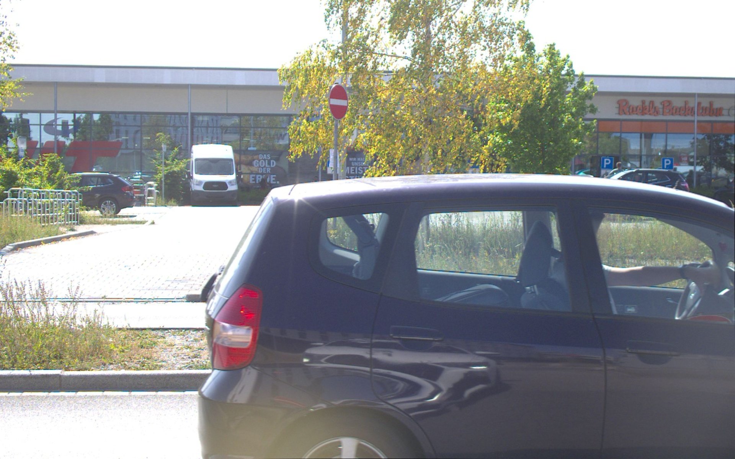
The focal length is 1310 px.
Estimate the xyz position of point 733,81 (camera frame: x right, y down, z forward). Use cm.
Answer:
(1864, -720, 6640)

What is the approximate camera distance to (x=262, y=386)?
16.7 ft

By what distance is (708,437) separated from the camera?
507cm

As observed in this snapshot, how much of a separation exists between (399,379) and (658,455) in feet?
3.42

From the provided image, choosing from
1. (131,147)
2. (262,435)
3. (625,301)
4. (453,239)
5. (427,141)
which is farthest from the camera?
(131,147)

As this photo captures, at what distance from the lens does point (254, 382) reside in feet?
16.7

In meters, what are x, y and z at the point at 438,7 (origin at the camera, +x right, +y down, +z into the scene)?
(1.25, -3.68, 22.31)

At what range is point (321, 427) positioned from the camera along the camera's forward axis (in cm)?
510

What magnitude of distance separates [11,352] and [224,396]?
15.6 feet

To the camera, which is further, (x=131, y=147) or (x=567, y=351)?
(x=131, y=147)

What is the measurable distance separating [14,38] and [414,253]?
2049cm

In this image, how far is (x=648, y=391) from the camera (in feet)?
16.6

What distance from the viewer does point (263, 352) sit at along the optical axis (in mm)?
5104

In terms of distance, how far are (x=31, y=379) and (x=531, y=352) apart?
4574mm

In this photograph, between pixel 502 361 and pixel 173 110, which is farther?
pixel 173 110

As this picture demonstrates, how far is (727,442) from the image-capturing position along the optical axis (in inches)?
200

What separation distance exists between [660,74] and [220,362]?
6329 centimetres

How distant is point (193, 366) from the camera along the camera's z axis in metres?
5.09

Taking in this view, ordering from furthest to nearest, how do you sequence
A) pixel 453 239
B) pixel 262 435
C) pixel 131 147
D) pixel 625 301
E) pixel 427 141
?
pixel 131 147 → pixel 427 141 → pixel 625 301 → pixel 453 239 → pixel 262 435

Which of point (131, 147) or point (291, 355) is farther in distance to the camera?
point (131, 147)

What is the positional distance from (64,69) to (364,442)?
6017cm

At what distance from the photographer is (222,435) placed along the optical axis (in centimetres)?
511

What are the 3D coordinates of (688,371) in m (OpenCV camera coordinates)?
(1.25, 0.56, 5.06)
